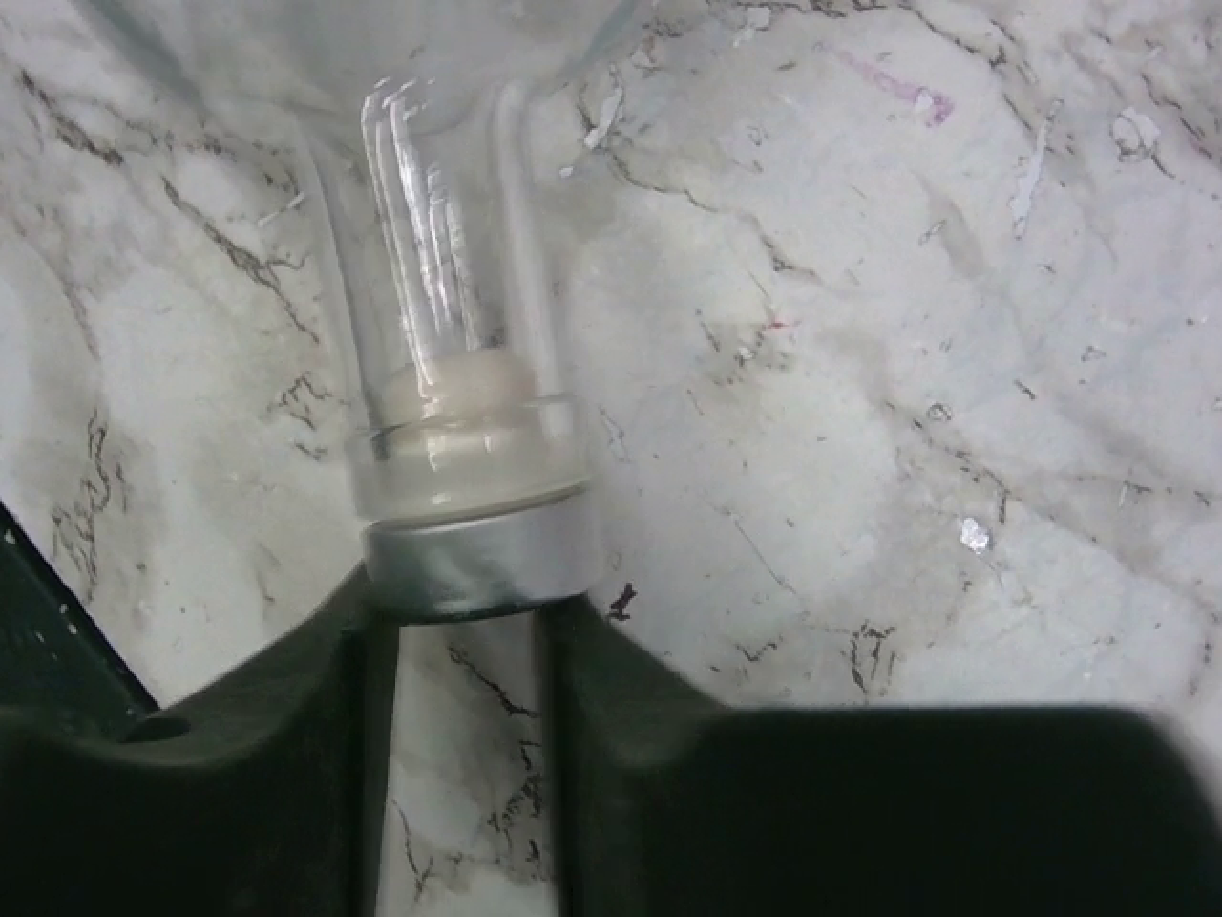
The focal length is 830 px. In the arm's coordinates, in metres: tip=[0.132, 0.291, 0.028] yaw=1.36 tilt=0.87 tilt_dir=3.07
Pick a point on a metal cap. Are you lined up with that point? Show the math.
Metal cap: pixel (505, 562)
Going straight down, the gripper lands at: (471, 568)
Gap right in the picture ~ 0.012 m
Gap up in the picture ~ 0.006 m
Picture right, in the arm's axes = (cos(yaw), sin(yaw)) = (cos(1.36), sin(1.36)) = (0.209, 0.978)
Picture up, in the arm's axes = (-sin(yaw), cos(yaw)) = (-0.978, 0.209)
Move = gap right * picture right + gap up * picture up = 0.012 * (0.209, 0.978) + 0.006 * (-0.978, 0.209) = (-0.003, 0.013) m
Goal = tip + move = (0.132, 0.291) + (-0.003, 0.013) = (0.129, 0.304) m
Distance to move = sqrt((-0.003)**2 + 0.013**2) = 0.013 m
Lined up (within 0.02 m)? 0.013 < 0.02, so yes
